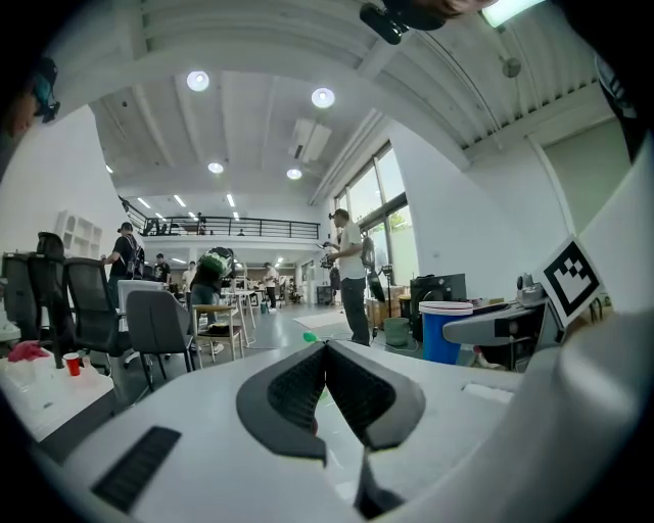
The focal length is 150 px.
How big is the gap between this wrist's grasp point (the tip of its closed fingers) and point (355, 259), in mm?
1654

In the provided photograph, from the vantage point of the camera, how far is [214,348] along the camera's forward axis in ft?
5.357

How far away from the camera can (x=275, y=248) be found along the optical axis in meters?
5.803

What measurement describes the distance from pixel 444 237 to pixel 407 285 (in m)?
1.402

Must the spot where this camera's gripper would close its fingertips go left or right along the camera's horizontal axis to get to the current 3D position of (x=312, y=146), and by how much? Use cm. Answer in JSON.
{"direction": "left", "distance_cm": 42.7}

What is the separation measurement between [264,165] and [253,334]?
19.137ft

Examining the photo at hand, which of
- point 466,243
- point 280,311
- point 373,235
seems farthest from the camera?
point 280,311

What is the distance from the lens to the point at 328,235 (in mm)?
5947

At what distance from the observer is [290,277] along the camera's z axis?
676.5 centimetres

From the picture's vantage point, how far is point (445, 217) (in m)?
2.069

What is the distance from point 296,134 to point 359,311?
4817mm

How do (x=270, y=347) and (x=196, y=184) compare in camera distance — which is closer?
(x=270, y=347)

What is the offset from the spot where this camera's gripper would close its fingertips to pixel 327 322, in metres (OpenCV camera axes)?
(0.032, 1.254, 3.149)

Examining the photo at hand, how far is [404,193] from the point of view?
2.932 metres

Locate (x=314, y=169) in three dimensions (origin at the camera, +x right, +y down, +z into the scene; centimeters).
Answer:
(-43.6, -358.6, 528.6)

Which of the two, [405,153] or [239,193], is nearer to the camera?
[405,153]

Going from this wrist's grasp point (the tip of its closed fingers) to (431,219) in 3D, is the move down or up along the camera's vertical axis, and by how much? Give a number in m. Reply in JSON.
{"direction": "up", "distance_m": 0.819}

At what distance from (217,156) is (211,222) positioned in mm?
2529

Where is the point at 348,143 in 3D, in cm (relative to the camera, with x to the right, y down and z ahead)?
(64.9, -335.0, 362.3)

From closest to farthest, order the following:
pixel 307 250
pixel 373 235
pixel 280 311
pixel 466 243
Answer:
1. pixel 466 243
2. pixel 373 235
3. pixel 280 311
4. pixel 307 250

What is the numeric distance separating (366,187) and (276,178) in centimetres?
384.1

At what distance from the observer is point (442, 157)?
189.1 cm

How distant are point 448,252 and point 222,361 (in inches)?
135.75

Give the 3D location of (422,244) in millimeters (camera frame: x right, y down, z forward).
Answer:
(1757, -338, 2508)

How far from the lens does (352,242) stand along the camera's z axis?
172.2cm

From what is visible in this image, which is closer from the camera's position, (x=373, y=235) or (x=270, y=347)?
(x=270, y=347)

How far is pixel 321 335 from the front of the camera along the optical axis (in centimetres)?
240.6
